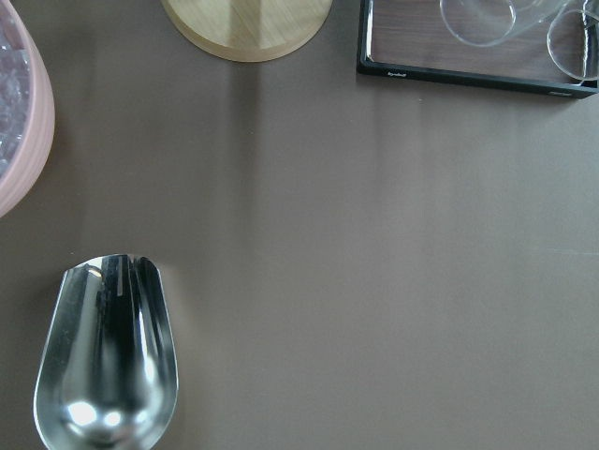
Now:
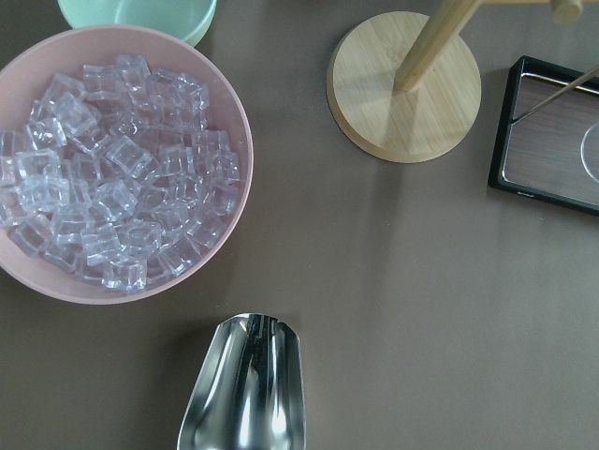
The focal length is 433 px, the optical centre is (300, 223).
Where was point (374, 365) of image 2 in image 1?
[258, 287]
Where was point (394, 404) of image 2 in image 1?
[285, 324]
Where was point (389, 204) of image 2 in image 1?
[249, 111]
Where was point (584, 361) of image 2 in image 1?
[484, 244]
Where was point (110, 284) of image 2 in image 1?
out of view
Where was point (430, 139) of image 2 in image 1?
[282, 29]
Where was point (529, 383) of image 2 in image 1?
[428, 277]
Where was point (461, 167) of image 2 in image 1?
[325, 56]
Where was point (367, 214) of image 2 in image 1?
[226, 125]
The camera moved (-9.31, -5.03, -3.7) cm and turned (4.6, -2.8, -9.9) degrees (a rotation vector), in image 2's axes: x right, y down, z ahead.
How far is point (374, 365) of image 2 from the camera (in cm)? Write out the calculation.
In image 1: (258, 287)
Lens distortion: small
Corrected for the turn = (258, 287) rotated by (-4.6, 2.8, 9.9) degrees = (265, 316)
Shift in x = 265 − 374 = -109 px
Pixels from centre = 265 − 300 = -35 px
Depth = (focal length × move right − pixels from centre × move ahead) / shift = (433 × (-9.31) − (-35) × (-3.7)) / (-109) = (-4031.23 − 129.5) / (-109) = -4160.73 / (-109) = 38.2 cm
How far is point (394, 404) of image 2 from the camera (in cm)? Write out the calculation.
In image 1: (285, 324)
Lens distortion: small
Corrected for the turn = (285, 324) rotated by (-4.6, 2.8, 9.9) degrees = (285, 359)
Shift in x = 285 − 394 = -109 px
Pixels from centre = 285 − 300 = -15 px
Depth = (focal length × move right − pixels from centre × move ahead) / shift = (433 × (-9.31) − (-15) × (-3.7)) / (-109) = (-4031.23 − 55.5) / (-109) = -4086.73 / (-109) = 37.5 cm
